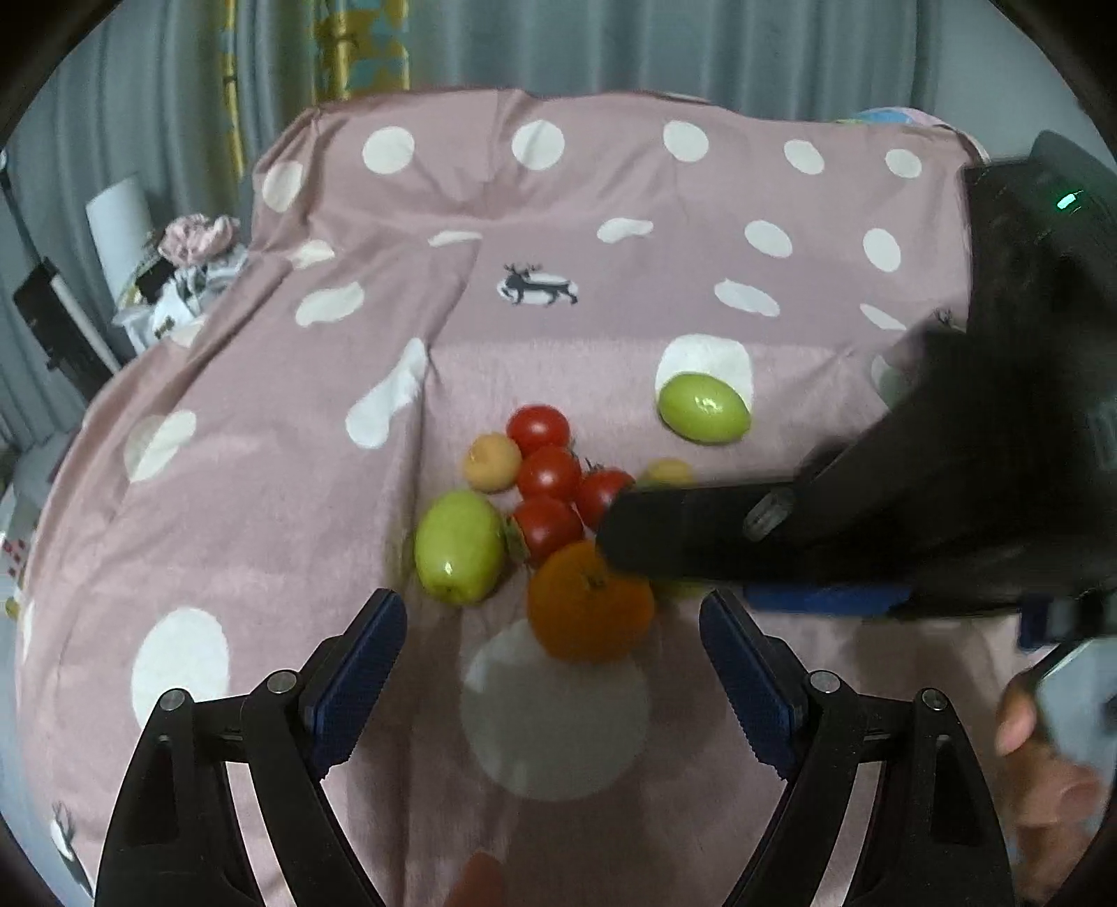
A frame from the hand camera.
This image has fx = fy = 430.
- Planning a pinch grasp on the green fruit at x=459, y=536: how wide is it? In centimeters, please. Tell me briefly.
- Looks like 3.2cm.
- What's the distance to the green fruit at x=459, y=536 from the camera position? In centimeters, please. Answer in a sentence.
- Its depth is about 14.8cm.
